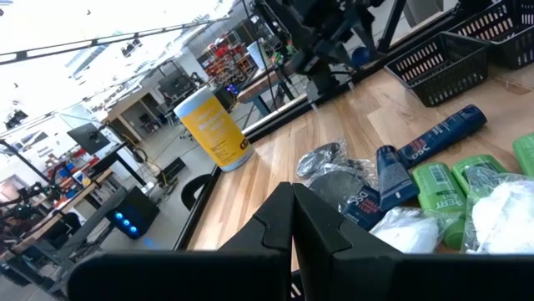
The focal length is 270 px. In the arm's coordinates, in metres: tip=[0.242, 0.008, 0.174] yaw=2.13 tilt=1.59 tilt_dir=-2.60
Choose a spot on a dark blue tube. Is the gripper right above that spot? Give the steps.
Dark blue tube: pixel (464, 122)
Spot straight below the gripper: below the image
Offset right in the image ≈ 0.180 m
Offset up in the image ≈ 0.219 m
Image right, in the arm's axes = (cos(yaw), sin(yaw)) = (cos(2.13), sin(2.13)) = (-0.531, 0.848)
Image up, in the arm's axes = (-sin(yaw), cos(yaw)) = (-0.848, -0.531)
Move = offset right × image right + offset up × image up = 0.180 × (-0.531, 0.848) + 0.219 × (-0.848, -0.531) = (-0.281, 0.036) m
Target = tip + move = (0.242, 0.008) + (-0.281, 0.036) = (-0.039, 0.044) m
Length of the move = √((-0.281)² + 0.036²) = 0.283 m
Lined up (within 0.02 m)? 0.283 ≥ 0.02, so no
